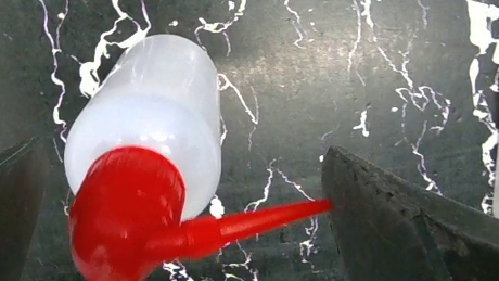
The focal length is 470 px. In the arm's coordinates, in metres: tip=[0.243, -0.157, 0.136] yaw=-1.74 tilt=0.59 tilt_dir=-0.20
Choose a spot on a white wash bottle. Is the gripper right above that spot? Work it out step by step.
White wash bottle: at (154, 114)
Where the gripper would land: (180, 139)
Error right in the picture ≈ -0.008 m
Error up in the picture ≈ 0.008 m
Picture right, in the arm's axes = (cos(yaw), sin(yaw)) = (cos(-1.74), sin(-1.74)) = (-0.168, -0.986)
Picture up, in the arm's axes = (-sin(yaw), cos(yaw)) = (0.986, -0.168)
Move = error right · picture right + error up · picture up = -0.008 · (-0.168, -0.986) + 0.008 · (0.986, -0.168) = (0.009, 0.007) m
Target = tip + move = (0.243, -0.157) + (0.009, 0.007) = (0.252, -0.150) m
Length of the move = √(0.009² + 0.007²) = 0.011 m
Lined up (within 0.02 m)? 0.011 < 0.02, so yes
